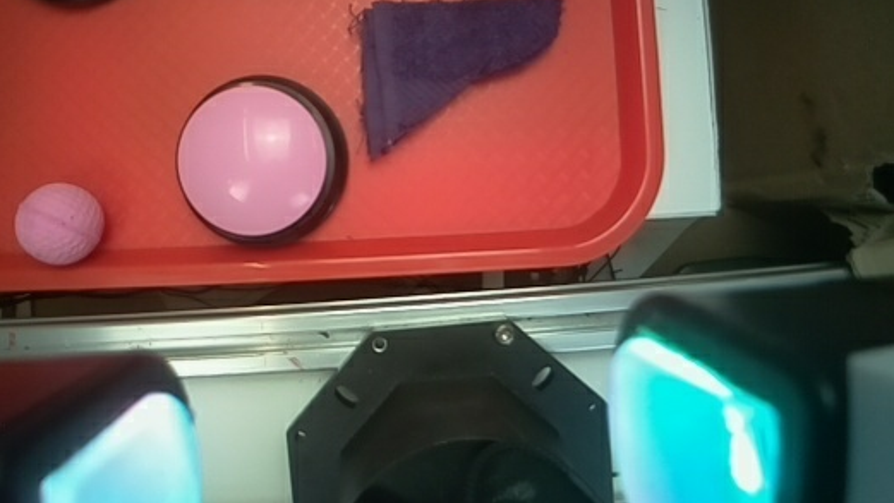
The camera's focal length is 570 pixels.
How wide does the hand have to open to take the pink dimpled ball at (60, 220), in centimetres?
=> About 4.0 cm.
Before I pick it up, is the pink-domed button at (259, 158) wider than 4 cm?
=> Yes.
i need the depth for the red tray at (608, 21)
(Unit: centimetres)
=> About 30.1 cm.
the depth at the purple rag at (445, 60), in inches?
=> About 11.3 in.
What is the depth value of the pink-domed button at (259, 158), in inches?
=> About 10.3 in.
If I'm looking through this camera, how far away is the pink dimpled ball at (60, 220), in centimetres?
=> About 26.2 cm.
